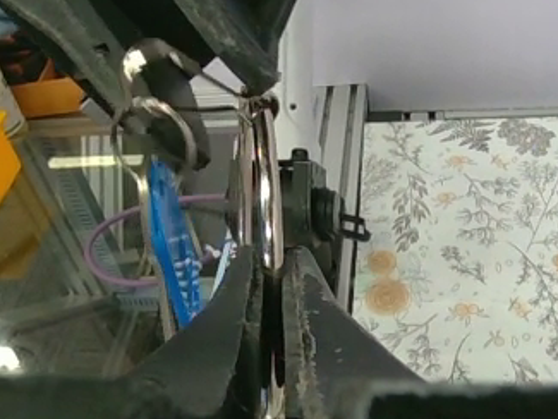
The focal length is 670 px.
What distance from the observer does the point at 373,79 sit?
0.833m

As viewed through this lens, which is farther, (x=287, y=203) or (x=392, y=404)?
(x=287, y=203)

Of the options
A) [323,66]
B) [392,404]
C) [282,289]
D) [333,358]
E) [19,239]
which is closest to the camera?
[392,404]

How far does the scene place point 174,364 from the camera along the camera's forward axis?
83mm

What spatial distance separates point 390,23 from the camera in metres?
0.772

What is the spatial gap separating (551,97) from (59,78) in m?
0.633

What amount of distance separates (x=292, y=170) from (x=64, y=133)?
46.0 centimetres

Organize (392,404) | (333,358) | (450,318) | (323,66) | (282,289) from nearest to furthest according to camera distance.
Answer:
(392,404)
(333,358)
(282,289)
(450,318)
(323,66)

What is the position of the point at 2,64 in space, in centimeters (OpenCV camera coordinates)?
(-36.3, -19.1, 87.2)

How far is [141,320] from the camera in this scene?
0.640m

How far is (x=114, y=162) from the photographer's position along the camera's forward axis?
2.662ft

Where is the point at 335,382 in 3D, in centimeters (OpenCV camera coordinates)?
(0.6, 2.0, 7.7)

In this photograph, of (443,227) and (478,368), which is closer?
(478,368)

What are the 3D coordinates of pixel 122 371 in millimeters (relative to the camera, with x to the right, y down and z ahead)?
(-137, 142, 597)

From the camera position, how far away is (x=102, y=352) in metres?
0.619

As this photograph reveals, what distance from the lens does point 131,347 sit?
2.032ft

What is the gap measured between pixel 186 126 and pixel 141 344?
51.3cm

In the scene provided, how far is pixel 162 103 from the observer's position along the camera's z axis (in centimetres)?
14.0

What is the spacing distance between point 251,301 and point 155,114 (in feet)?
0.153

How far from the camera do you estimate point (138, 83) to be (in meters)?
0.140

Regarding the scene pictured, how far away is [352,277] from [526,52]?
1.177 feet

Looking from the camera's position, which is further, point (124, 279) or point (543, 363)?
point (124, 279)

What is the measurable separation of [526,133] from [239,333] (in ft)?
2.308
